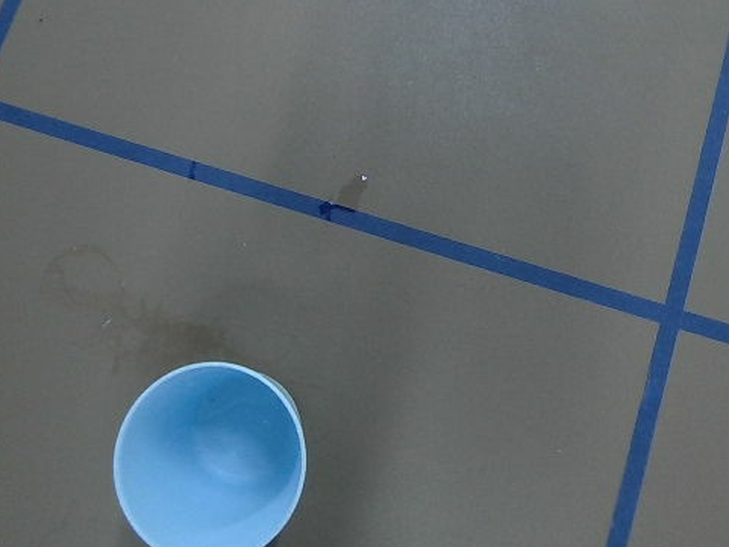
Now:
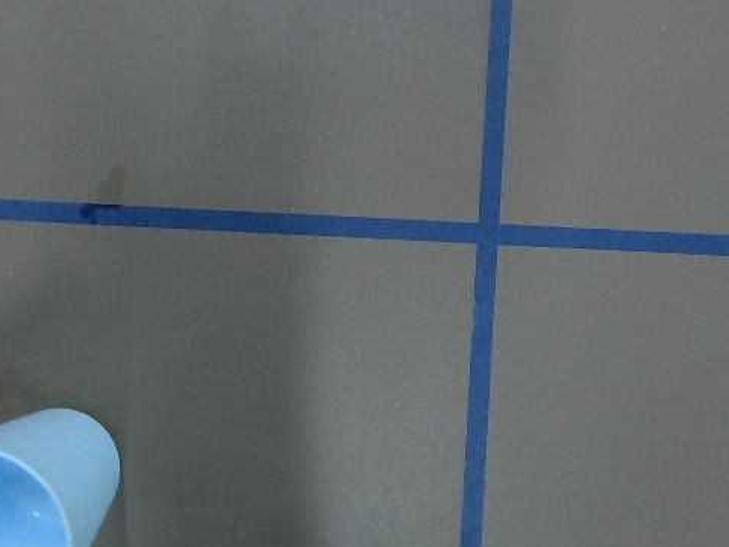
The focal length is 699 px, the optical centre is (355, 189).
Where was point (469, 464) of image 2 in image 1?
[614, 526]
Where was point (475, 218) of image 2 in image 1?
[662, 300]
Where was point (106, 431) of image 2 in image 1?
[290, 406]
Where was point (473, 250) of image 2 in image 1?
[655, 328]
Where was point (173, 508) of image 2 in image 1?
[332, 495]
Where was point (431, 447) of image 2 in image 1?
[582, 501]
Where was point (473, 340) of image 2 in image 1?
[640, 409]
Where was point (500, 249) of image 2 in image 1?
[681, 333]
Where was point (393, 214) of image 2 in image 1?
[590, 277]
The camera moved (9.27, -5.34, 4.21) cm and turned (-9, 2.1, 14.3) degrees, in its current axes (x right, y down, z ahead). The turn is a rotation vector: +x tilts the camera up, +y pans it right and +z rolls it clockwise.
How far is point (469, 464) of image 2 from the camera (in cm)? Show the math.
Same point in image 1: (614, 526)
Lens distortion: small
Without the rotation = (614, 526) rotated by (9, -2.1, -14.3) degrees = (630, 332)
Parallax in x = 630 − 469 = 161 px
Pixels from centre = 630 − 355 = 275 px
Depth = (focal length × move right − pixels from centre × move ahead) / parallax = (699 × 9.27 − 275 × 4.21) / 161 = (6479.73 − 1157.75) / 161 = 5321.98 / 161 = 33.1 cm
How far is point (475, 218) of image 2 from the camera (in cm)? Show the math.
Same point in image 1: (662, 300)
Lens distortion: small
Without the rotation = (662, 300) rotated by (9, -2.1, -14.3) degrees = (635, 115)
Parallax in x = 635 − 475 = 160 px
Pixels from centre = 635 − 355 = 280 px
Depth = (focal length × move right − pixels from centre × move ahead) / parallax = (699 × 9.27 − 280 × 4.21) / 160 = (6479.73 − 1178.8) / 160 = 5300.93 / 160 = 33.1 cm
